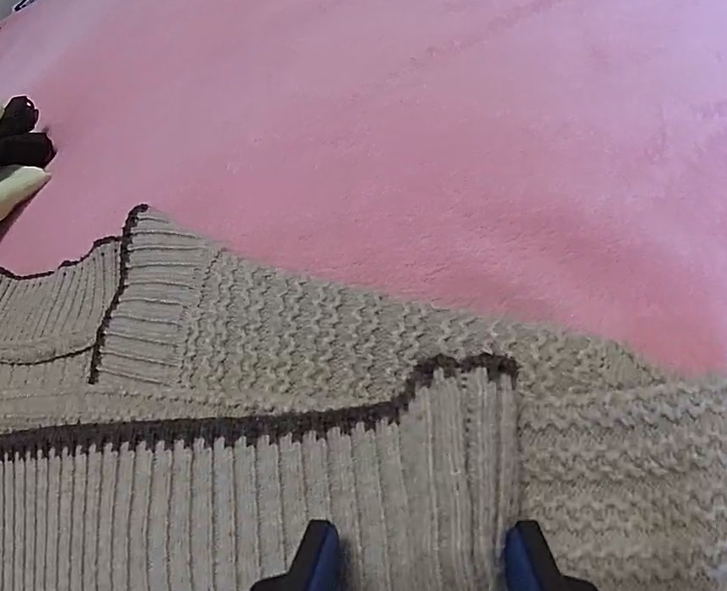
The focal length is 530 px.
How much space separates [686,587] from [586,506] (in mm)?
32

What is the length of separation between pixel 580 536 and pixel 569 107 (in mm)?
170

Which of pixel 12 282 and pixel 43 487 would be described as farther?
pixel 12 282

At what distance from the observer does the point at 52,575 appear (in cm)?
14.0

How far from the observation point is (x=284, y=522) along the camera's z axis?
12.9 cm

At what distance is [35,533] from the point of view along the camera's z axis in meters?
0.149

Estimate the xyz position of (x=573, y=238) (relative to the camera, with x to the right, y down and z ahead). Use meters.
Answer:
(0.068, -0.020, 0.163)

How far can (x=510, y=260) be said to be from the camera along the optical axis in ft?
0.540

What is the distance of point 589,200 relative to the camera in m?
0.170

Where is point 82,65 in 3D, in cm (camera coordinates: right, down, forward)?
(-29.8, -25.6, 46.6)

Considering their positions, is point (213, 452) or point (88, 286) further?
point (88, 286)

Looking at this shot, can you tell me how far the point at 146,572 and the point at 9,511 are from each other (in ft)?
0.251

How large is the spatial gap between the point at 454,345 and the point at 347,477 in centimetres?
4.6

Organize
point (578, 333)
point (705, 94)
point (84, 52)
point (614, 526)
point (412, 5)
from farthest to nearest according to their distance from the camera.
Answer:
1. point (84, 52)
2. point (412, 5)
3. point (705, 94)
4. point (578, 333)
5. point (614, 526)

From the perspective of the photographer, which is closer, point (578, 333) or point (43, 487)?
point (578, 333)

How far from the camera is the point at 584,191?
0.568ft

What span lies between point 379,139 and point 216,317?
0.334ft

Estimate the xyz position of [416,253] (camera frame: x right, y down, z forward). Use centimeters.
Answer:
(1.7, -1.4, 17.7)

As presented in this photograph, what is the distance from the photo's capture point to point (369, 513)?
0.407ft

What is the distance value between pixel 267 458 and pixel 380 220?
9.3cm

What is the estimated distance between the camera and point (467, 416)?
0.129 meters

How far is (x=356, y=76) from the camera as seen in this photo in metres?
0.257

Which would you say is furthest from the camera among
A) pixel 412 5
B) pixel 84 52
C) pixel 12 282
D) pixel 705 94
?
pixel 84 52
